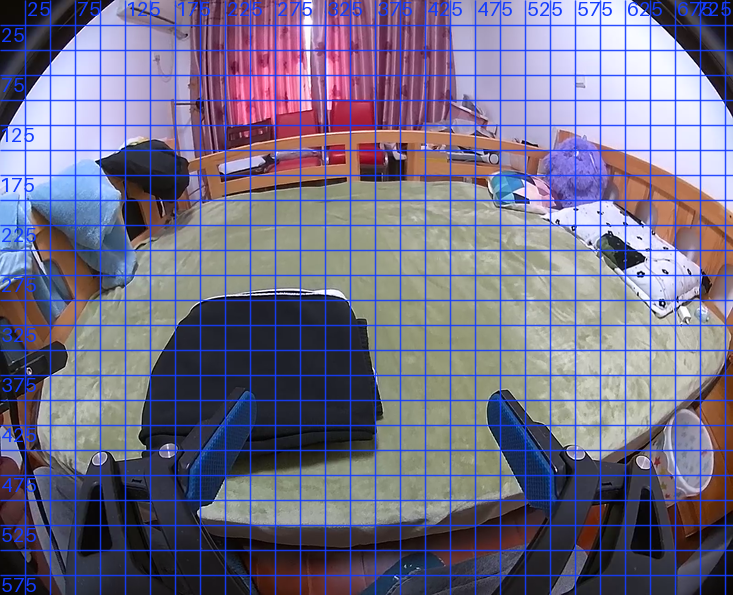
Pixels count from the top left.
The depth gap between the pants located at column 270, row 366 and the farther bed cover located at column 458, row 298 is 19.4 cm.
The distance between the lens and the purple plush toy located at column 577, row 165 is 88.2 cm.
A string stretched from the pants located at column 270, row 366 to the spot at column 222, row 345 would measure 8.8 cm.
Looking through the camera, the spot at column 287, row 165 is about 169.0 cm away.
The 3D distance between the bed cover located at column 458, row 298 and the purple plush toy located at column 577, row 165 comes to 103.6 cm.
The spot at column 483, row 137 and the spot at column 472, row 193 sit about 30.9 cm from each other.
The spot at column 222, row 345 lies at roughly 35.5 cm from the camera.
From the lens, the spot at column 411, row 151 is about 109.1 cm away.
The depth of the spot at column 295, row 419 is 28.1 cm.
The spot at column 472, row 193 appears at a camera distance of 108.2 cm.
